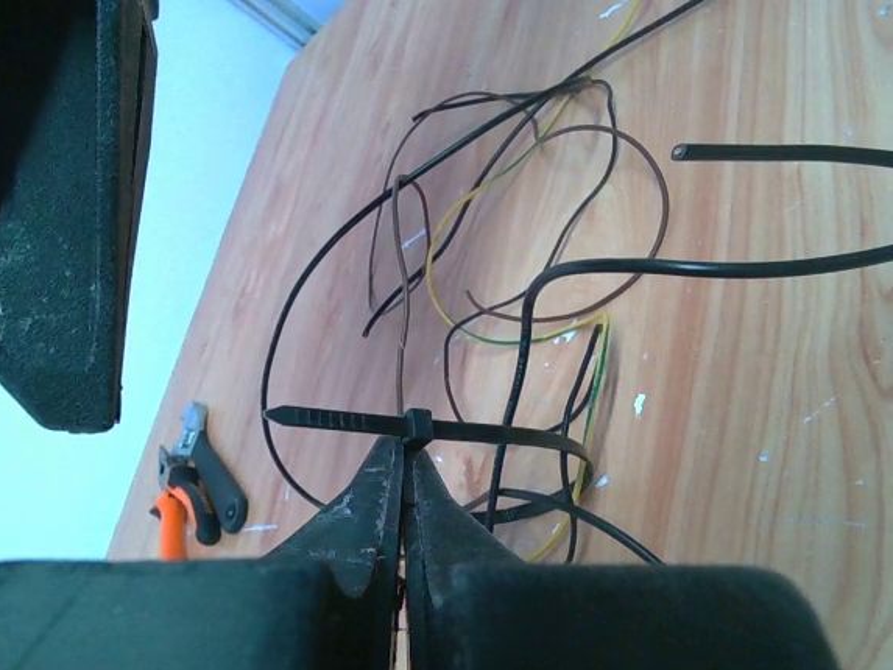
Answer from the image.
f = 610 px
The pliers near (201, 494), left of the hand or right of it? left
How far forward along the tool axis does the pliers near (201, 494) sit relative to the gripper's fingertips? About 12 cm, forward only.
